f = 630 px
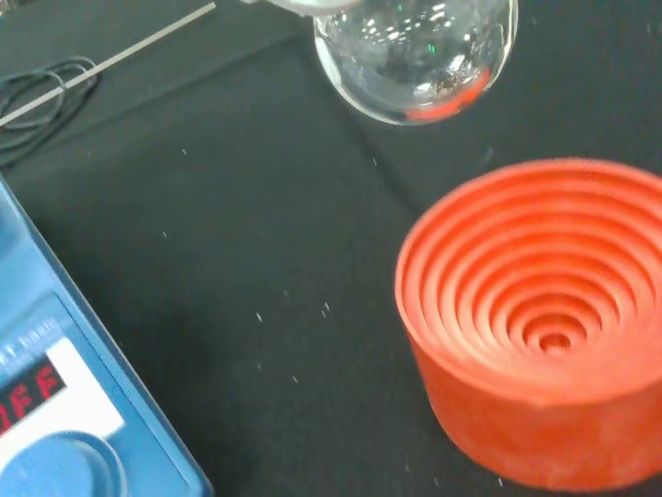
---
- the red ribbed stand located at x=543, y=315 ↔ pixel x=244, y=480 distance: 12 centimeters
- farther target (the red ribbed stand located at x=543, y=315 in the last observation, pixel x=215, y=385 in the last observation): Pixel x=215, y=385 in the last observation
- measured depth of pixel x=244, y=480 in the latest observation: 23 centimeters
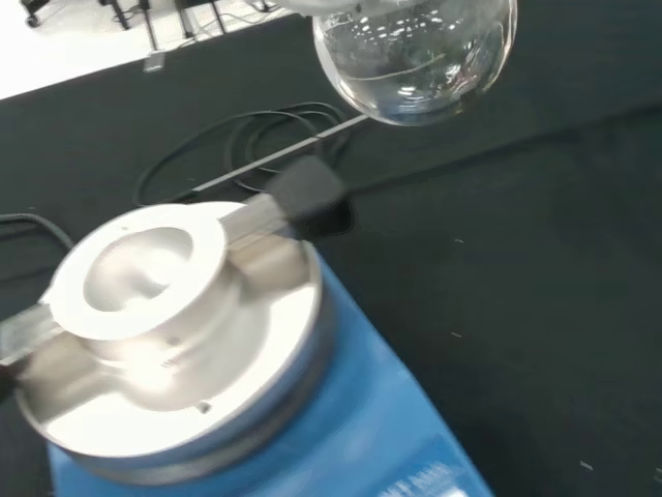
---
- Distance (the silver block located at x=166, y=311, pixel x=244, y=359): 4 centimeters
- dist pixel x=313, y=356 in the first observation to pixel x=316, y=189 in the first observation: 11 centimeters
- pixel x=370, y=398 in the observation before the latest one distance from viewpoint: 24 centimeters
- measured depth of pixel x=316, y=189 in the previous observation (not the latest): 34 centimeters
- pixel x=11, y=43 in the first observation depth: 62 centimeters
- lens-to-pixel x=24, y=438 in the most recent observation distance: 37 centimeters
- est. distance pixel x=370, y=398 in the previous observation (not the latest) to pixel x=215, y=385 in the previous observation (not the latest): 7 centimeters
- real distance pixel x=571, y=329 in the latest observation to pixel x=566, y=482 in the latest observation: 9 centimeters
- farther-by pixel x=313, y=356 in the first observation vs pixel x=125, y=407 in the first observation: 5 centimeters
